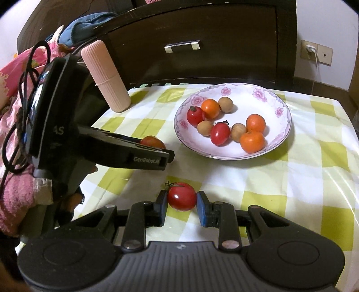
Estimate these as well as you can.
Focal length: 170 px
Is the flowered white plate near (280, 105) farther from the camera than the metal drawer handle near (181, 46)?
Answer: No.
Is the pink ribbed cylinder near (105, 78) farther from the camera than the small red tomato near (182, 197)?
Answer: Yes.
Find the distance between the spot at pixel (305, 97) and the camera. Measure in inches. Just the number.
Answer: 10
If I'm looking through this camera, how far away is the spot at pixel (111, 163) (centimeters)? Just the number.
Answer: 13
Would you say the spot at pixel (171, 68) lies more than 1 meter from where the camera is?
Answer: No.
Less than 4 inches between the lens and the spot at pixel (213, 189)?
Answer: No.
